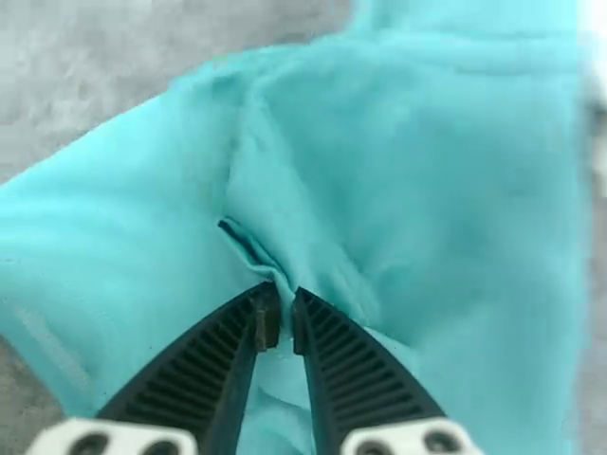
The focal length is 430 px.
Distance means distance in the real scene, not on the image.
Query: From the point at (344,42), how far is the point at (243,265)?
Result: roughly 77 mm
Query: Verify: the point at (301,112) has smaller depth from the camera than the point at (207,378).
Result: no
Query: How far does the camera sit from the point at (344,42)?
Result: roughly 126 mm
